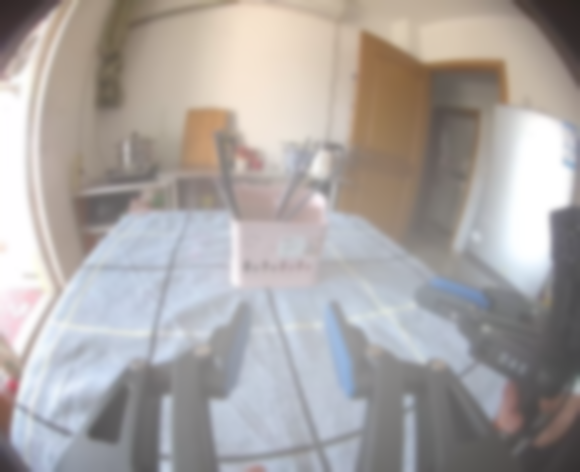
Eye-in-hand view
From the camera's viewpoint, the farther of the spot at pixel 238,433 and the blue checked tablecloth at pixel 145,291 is the blue checked tablecloth at pixel 145,291.
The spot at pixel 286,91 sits 1399 millimeters from the camera.
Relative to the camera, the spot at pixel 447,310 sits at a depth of 121 millimeters.
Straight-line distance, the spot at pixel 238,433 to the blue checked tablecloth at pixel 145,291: 248 millimeters.
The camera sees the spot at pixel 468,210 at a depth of 2066 millimeters.
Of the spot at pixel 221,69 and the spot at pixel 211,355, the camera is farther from the spot at pixel 221,69.
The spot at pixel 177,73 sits 1100 millimeters from the camera.
